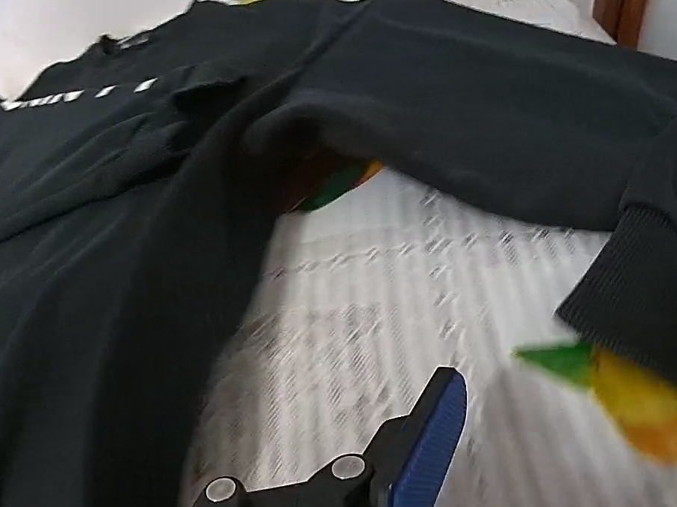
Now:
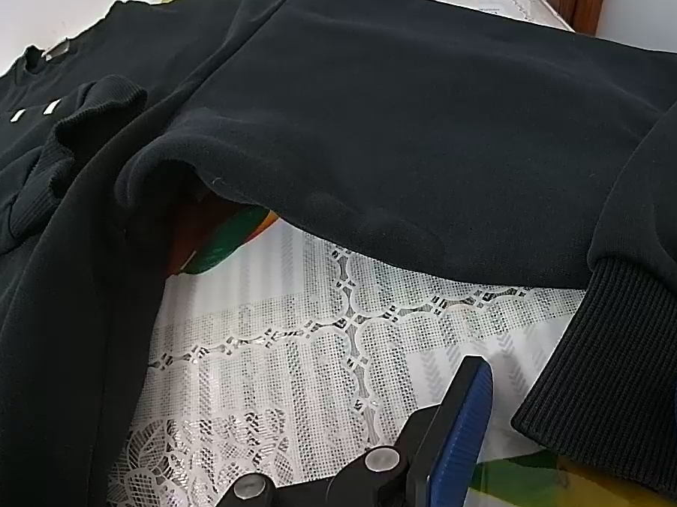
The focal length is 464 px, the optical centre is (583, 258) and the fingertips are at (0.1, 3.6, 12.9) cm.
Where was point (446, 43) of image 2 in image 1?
[508, 49]
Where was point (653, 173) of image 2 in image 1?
[674, 148]
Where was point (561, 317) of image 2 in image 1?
[598, 249]
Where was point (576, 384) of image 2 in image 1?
[606, 294]
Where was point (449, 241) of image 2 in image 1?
[515, 191]
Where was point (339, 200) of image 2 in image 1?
[431, 159]
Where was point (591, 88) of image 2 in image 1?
[628, 88]
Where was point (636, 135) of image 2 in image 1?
[662, 122]
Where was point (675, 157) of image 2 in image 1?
out of view
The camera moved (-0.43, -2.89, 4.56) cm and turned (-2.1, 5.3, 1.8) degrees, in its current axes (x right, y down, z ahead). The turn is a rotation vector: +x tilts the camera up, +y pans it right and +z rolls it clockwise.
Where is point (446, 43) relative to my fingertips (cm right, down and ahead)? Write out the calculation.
Same point in image 1: (508, 49)
Lens distortion: too large to triangulate
Depth by eye ≈ 20.1 cm
Right of the camera ≈ -6.6 cm
Down from the camera ≈ -10.5 cm
Offset = (right, down, depth) − fingertips = (-6.6, -10.5, 20.1) − (0.1, 3.6, 12.9) = (-6.7, -14.1, 7.2) cm
Between the fingers? no
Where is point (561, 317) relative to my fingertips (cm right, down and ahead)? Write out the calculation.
Same point in image 1: (598, 249)
Lens distortion: small
Corrected for the turn = (598, 249) rotated by (2.1, -5.3, -1.8) degrees = (554, 232)
Disparity in y = 232 − 317 = -85 px
Pixels from centre = 232 − 258 = -26 px
Depth = (focal length × move down − pixels from centre × move ahead) / disparity = (464 × (-2.89) − (-26) × 4.56) / (-85) = (-1340.96 − (-118.56)) / (-85) = -1222.4 / (-85) = 14.4 cm
Right of the camera = (x − centre x) × depth / focal length = (561 − 583) × 14.4 / 464 = -0.7 cm
Down from the camera = (y − centre y) × depth / focal length = (317 − 258) × 14.4 / 464 = 1.8 cm
Offset = (right, down, depth) − fingertips = (-0.7, 1.8, 14.4) − (0.1, 3.6, 12.9) = (-0.8, -1.8, 1.5) cm
Between the fingers? no
